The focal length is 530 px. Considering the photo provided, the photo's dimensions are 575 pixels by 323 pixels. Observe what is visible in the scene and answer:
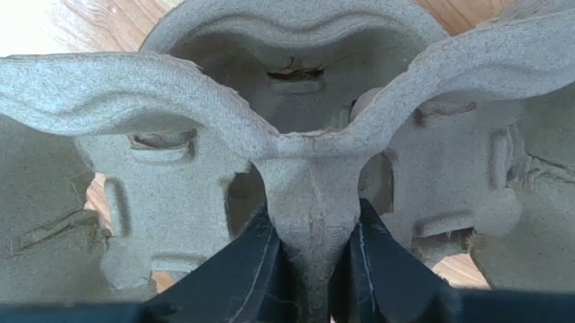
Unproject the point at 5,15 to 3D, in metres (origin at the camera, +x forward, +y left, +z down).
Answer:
(0.210, 0.111, -0.058)

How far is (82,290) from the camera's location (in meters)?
0.156

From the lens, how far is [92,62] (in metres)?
0.106

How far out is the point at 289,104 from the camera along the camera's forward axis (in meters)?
0.203

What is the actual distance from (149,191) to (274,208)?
0.196ft

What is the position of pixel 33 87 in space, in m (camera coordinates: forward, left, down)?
(0.110, 0.052, -0.015)

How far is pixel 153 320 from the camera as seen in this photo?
0.118ft

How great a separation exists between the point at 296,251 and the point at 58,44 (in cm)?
15.5

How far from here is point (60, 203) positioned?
0.151 m

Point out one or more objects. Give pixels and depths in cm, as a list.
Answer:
- pulp cup carrier (313, 114): 20.5 cm

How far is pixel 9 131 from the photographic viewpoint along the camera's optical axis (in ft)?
0.434

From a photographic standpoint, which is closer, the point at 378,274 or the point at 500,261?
the point at 378,274

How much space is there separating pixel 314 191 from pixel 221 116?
0.024m

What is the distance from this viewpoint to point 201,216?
0.504 ft

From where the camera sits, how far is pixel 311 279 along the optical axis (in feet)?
0.361

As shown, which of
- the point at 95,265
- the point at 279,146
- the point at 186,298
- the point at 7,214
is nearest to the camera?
the point at 186,298

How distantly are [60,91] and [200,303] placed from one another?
0.059 meters

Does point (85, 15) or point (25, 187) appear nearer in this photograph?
point (25, 187)
